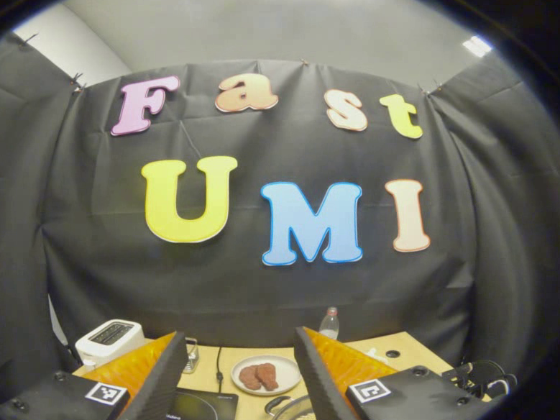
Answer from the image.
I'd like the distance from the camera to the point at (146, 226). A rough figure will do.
692 mm
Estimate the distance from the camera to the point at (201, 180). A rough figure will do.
744 mm
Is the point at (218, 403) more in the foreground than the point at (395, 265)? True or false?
true
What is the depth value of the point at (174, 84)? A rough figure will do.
788 mm
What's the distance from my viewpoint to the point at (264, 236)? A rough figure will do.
747 mm
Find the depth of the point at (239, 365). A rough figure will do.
551 mm
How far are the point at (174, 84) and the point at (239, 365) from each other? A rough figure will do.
1254 mm
